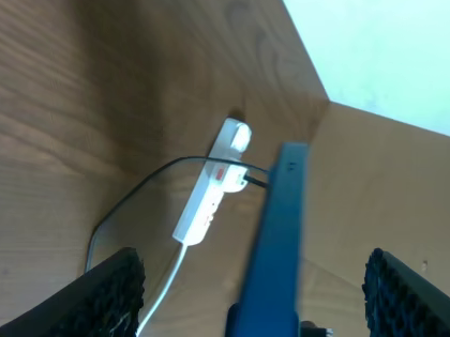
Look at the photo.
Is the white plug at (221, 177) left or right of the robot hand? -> left
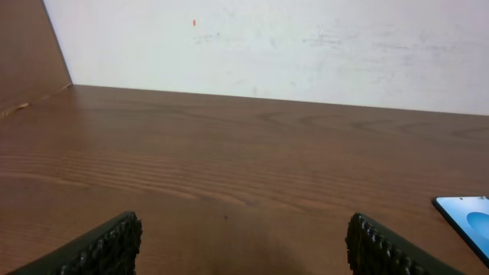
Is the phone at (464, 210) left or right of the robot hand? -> right
